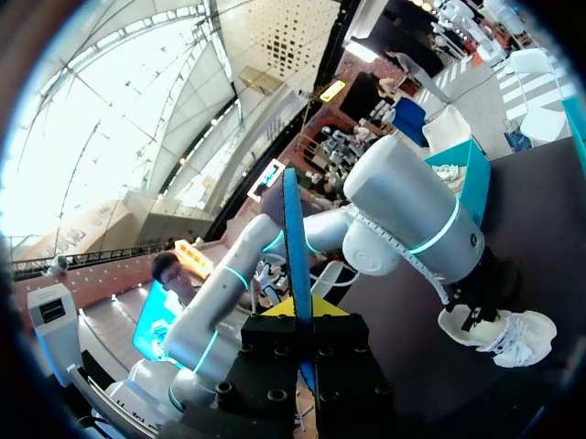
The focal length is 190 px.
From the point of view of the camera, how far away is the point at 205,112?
4366 mm

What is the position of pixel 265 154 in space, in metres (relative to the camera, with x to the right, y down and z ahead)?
(-1.592, -2.785, 7.095)

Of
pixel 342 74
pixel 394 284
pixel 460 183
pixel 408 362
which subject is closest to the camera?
pixel 408 362

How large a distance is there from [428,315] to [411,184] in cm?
46.0

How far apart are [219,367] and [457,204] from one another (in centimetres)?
48.6

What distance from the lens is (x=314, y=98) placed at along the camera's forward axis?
570.6cm

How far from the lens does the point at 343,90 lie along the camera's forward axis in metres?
5.316

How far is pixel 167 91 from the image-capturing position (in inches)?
105.61

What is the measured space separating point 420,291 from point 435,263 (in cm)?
42.7

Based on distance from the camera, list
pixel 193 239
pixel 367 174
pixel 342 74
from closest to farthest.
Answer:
pixel 367 174
pixel 342 74
pixel 193 239

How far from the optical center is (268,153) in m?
7.090

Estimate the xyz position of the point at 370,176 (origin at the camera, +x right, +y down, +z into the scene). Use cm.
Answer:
(6.1, -4.6, 17.2)

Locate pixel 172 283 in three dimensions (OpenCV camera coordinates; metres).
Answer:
(-0.725, 0.321, 0.833)

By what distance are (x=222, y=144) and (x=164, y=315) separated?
20.367 ft

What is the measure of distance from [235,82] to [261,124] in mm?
1803

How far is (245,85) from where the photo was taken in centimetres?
485.7

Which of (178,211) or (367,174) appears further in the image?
(178,211)

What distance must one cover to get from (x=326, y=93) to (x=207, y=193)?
5.502m

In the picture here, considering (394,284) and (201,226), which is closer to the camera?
(394,284)

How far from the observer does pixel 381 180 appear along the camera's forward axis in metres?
0.170

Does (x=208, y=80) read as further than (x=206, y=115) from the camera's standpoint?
No

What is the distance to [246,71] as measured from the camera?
449.2 centimetres

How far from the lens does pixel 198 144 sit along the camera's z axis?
193.18 inches
